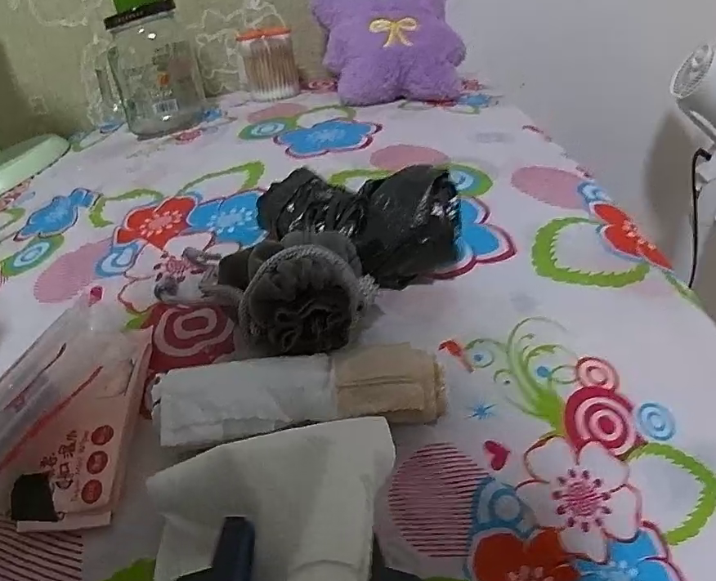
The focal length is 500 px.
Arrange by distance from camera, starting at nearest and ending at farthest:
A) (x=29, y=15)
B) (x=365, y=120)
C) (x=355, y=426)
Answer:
1. (x=355, y=426)
2. (x=365, y=120)
3. (x=29, y=15)

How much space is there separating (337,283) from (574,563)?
11.2 centimetres

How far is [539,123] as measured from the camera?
63.3 cm

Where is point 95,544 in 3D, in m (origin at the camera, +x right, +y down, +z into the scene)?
(-0.081, 0.076, 0.125)

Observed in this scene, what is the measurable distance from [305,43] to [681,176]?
582 millimetres

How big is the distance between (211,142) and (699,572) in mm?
441

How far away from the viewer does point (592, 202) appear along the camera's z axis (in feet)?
0.928

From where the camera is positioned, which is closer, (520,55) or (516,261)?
(516,261)

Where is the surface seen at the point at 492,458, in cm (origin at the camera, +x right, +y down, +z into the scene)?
(4.2, 4.9, 14.4)

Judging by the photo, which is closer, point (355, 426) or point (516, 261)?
point (355, 426)

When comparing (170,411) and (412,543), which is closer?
(412,543)

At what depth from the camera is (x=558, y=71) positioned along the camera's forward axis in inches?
23.20

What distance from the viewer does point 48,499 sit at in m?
0.133

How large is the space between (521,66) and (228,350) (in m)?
0.573

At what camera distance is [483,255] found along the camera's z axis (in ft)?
0.774

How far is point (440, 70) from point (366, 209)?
30.3 cm

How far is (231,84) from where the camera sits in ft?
1.925

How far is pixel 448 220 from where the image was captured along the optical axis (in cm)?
20.1

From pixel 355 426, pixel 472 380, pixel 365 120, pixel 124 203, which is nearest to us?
pixel 355 426

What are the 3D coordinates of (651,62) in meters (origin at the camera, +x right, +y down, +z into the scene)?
(0.411, -0.343, 0.569)

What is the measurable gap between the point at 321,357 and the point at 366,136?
10.55 inches

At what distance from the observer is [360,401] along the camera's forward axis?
0.145 meters

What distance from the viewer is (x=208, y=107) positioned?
0.542 meters
